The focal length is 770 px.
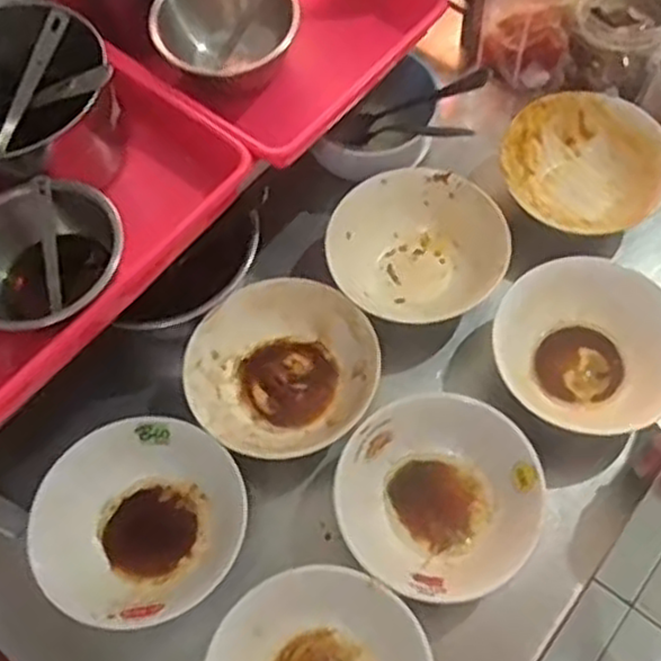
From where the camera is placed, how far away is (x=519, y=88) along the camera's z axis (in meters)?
0.805

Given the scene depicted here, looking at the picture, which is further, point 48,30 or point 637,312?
point 637,312

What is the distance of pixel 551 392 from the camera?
65.8 cm

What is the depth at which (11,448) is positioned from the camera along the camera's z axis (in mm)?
691

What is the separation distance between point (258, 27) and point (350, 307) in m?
0.243

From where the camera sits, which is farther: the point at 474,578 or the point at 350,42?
the point at 350,42

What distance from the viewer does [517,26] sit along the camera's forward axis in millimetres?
775

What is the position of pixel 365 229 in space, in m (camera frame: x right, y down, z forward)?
(0.033, -0.095, 0.729)

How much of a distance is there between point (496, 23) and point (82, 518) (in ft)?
2.005

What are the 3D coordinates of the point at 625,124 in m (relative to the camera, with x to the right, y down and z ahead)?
(0.282, -0.197, 0.732)

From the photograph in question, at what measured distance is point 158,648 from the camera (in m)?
0.590

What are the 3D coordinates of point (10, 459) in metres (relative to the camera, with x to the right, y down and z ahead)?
(-0.281, 0.114, 0.692)

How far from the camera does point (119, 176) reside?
628 mm

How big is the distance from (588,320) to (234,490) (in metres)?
0.337

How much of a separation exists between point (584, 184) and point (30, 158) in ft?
1.636

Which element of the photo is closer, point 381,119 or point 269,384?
point 269,384

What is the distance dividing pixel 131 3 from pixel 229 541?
432 millimetres

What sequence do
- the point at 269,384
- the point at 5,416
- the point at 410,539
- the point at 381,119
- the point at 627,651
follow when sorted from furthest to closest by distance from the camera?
the point at 627,651
the point at 381,119
the point at 269,384
the point at 410,539
the point at 5,416

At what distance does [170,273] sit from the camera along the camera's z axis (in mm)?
735

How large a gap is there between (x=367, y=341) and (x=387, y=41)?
0.255 m

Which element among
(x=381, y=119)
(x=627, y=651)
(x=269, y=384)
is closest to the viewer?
(x=269, y=384)

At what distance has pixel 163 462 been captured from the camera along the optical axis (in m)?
0.630

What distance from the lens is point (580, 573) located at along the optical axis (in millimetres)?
611
